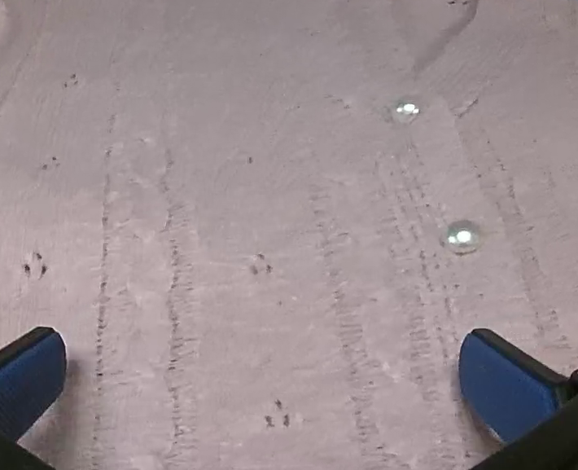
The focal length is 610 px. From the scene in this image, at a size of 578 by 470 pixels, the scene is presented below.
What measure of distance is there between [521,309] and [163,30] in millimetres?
196

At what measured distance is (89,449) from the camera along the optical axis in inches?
5.36

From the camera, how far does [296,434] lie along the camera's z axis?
0.473ft

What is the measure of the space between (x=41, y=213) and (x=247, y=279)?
71 millimetres

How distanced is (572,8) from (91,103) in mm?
270

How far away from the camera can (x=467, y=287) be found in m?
0.180

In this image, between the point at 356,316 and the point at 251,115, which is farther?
the point at 251,115

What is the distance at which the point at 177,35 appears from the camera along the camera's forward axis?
26.3cm

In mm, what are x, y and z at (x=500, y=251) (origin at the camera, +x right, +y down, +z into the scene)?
(69, 6, 190)

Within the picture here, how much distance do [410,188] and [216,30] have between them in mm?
125

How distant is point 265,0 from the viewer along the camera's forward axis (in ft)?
0.964

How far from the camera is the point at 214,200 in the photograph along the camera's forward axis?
0.649ft

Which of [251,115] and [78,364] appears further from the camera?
[251,115]

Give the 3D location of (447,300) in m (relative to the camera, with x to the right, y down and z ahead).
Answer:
(0.047, 0.020, 0.176)

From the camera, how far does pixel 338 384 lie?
0.155 meters

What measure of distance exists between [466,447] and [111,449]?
8.7cm

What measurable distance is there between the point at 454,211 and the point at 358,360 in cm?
6.9

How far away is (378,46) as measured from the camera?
0.895 feet

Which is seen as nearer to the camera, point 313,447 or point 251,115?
point 313,447

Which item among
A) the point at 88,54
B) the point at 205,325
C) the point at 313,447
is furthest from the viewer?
the point at 88,54

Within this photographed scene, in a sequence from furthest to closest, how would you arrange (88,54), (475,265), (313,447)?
(88,54)
(475,265)
(313,447)

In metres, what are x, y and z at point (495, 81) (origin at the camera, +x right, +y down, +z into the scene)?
(0.094, -0.069, 0.260)

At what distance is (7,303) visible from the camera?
0.162 metres
